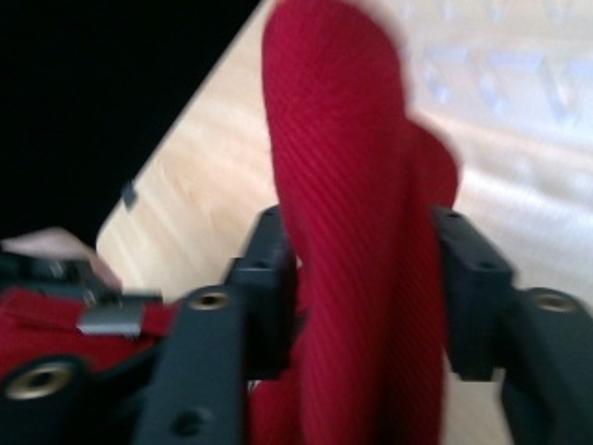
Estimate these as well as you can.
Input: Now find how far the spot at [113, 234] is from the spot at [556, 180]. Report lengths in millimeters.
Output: approx 490 millimeters
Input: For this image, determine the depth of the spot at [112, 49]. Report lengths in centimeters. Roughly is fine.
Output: Around 62 centimeters.
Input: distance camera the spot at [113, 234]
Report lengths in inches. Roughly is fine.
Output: The camera is 21 inches from the spot at [113, 234].
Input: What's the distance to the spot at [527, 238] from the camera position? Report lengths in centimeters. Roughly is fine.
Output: About 20 centimeters from the camera.
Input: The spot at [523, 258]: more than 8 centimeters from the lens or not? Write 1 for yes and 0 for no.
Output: 1
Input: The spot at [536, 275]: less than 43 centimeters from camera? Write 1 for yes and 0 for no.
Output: 1
